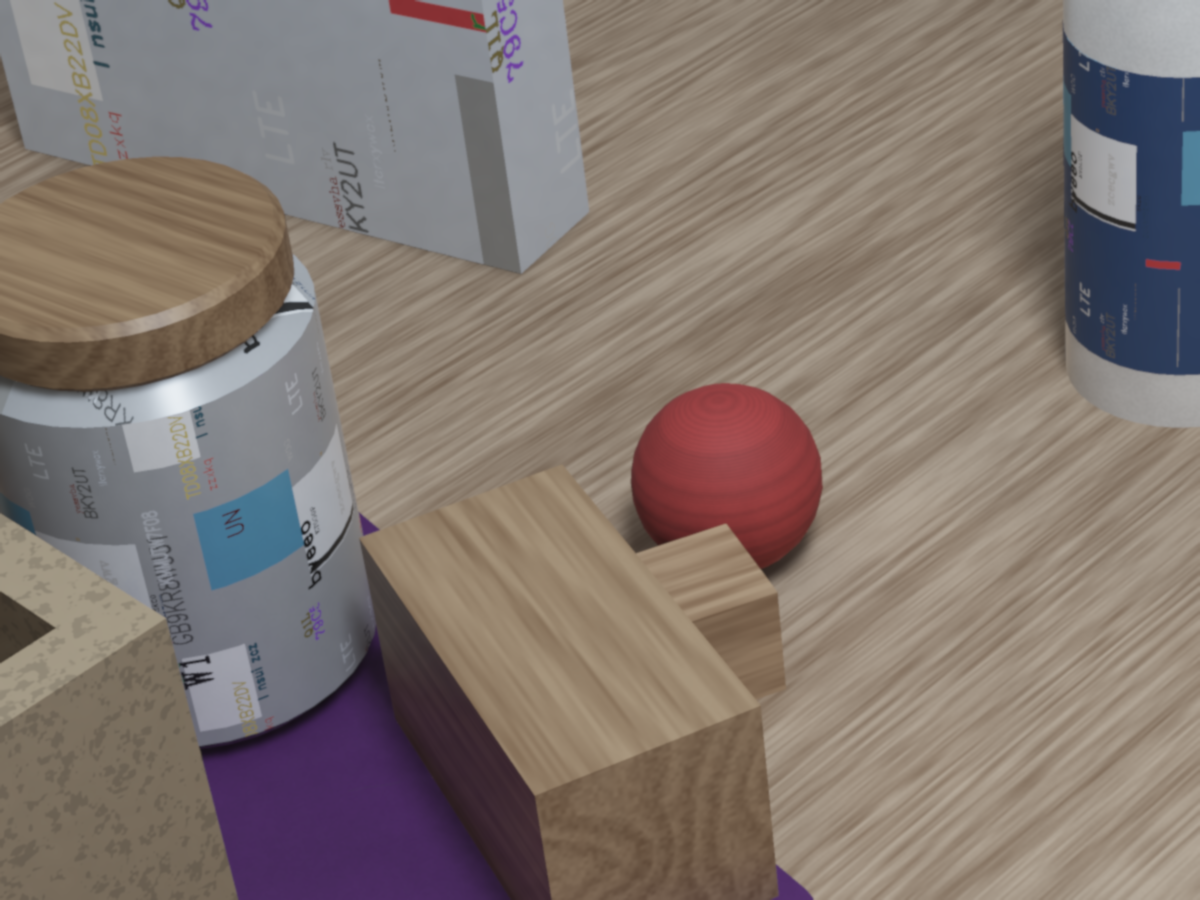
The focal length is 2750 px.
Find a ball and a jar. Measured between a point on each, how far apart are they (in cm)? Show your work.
Ball: pixel (728, 470), depth ≈ 59.2 cm
Jar: pixel (185, 427), depth ≈ 53.7 cm
Difference across the image ≈ 10.9 cm
Depth difference = 59.2 − 53.7 = 5.5 cm
Distance = √(difference across the image² + depth difference²) = √(10.9² + 5.5²) = 12.2 cm
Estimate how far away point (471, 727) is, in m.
0.524
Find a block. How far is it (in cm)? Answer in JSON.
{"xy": [570, 702], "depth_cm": 51.4}
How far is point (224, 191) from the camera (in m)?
0.562
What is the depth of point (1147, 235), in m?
0.618
